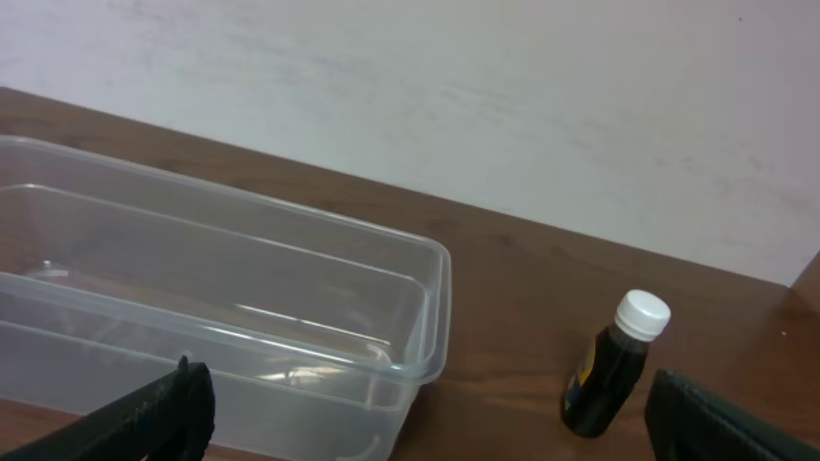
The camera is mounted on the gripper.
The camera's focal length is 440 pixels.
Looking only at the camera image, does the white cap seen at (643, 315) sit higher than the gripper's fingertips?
Yes.
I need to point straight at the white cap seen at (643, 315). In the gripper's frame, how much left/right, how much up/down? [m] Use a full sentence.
To line the gripper up with the white cap seen at (643, 315) in its own frame, it should move 0.135 m right and 0.087 m down.
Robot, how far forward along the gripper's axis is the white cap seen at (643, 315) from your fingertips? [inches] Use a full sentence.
In the pointing direction, the distance still to close between the jaws and the white cap seen at (643, 315) is 6.4 in.
